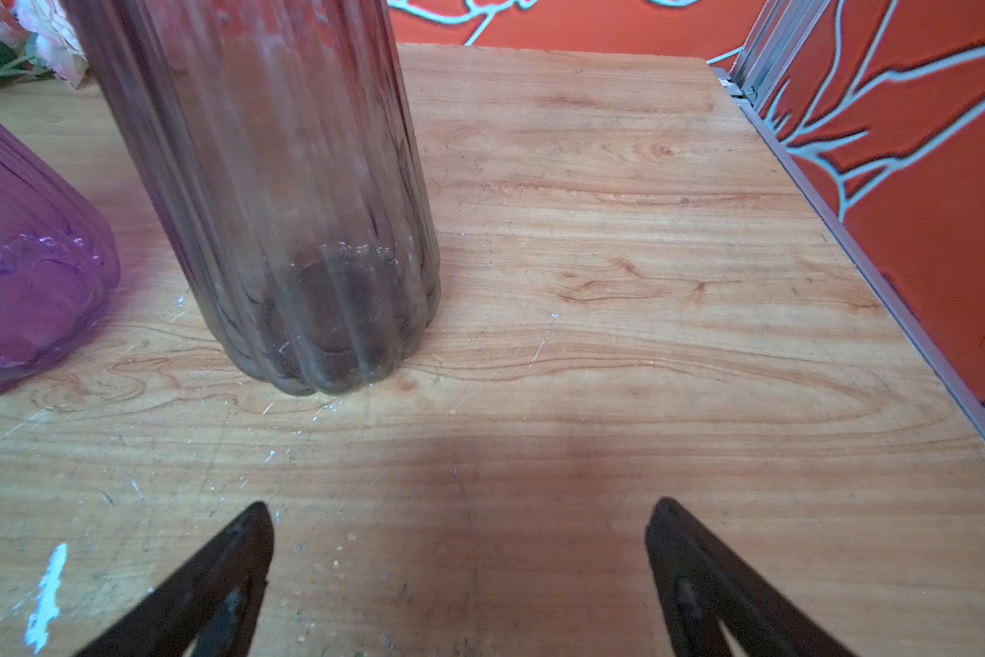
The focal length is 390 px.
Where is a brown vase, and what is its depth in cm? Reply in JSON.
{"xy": [278, 170], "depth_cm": 10.6}
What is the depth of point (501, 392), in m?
0.184
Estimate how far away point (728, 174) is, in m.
0.293
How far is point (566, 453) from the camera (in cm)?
16.9
